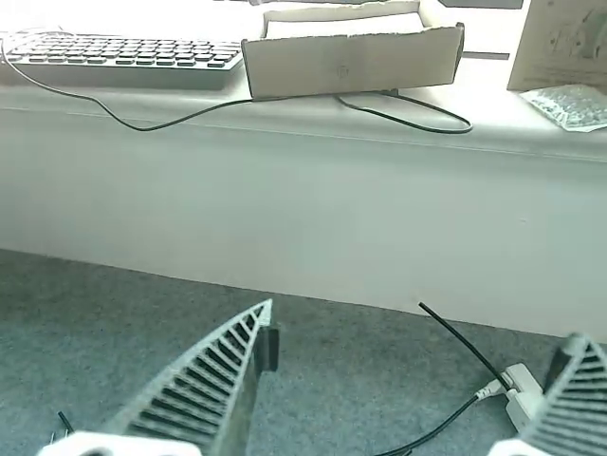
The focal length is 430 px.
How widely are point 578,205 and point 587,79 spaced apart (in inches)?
4.40

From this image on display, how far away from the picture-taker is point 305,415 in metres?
0.437

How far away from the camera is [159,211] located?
53.0 centimetres

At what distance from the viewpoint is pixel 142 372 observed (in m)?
0.478

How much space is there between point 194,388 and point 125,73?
0.400 metres

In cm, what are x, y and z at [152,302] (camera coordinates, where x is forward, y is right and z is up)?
(56.4, -21.4, -9.7)

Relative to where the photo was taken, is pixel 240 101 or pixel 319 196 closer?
pixel 240 101

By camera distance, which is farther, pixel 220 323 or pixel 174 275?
pixel 174 275

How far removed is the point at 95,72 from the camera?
0.413 meters

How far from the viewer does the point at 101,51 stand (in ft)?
1.426

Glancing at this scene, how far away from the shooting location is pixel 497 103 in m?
0.377

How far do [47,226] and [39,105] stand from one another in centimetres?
22.4

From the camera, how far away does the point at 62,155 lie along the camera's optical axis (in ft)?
1.660

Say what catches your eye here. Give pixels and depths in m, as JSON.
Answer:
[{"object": "white connector", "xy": [522, 400], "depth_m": 0.411}, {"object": "keyboard", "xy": [124, 48], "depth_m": 0.441}, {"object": "cardboard box", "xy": [351, 57], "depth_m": 0.367}]

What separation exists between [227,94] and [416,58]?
6.84 inches

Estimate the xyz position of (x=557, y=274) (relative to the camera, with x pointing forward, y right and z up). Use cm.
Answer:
(45.5, 25.7, -4.8)

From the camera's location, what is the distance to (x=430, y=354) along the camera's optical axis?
1.620 feet
